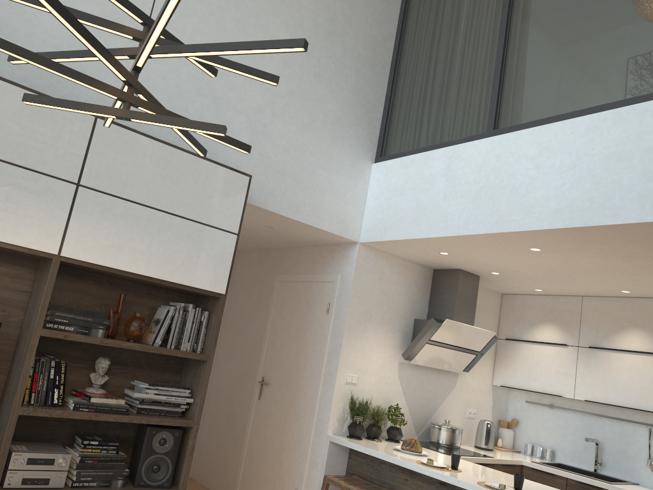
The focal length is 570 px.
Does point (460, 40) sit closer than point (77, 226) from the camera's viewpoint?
No

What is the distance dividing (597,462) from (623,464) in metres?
0.21

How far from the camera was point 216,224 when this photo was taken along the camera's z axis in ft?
11.5

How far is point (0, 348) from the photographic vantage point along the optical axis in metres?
3.04

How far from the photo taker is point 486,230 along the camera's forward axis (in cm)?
375

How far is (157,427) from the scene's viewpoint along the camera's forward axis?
3.30 metres

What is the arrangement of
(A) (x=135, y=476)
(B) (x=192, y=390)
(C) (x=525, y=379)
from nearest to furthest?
(A) (x=135, y=476) < (B) (x=192, y=390) < (C) (x=525, y=379)

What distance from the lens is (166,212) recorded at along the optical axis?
3329 mm

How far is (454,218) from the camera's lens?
13.1ft

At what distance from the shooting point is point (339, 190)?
4.61m

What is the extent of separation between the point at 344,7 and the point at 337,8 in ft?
0.27

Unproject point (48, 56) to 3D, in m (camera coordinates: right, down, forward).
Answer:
(-0.89, -0.60, 1.81)

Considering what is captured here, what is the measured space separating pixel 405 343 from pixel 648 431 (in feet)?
7.20

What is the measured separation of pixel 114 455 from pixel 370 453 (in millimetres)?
1754

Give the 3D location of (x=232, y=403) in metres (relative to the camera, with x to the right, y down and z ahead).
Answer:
(-0.93, 1.56, 5.56)

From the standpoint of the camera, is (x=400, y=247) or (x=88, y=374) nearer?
(x=88, y=374)

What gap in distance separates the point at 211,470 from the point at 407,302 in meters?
2.56

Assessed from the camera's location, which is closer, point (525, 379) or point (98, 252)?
point (98, 252)

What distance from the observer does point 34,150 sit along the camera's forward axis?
288cm

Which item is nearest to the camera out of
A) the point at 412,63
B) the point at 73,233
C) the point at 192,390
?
the point at 73,233

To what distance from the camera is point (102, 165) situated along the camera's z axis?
10.2ft

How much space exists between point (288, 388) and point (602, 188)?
3.01 m

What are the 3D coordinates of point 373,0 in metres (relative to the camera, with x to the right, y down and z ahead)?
(0.41, -2.14, 4.95)
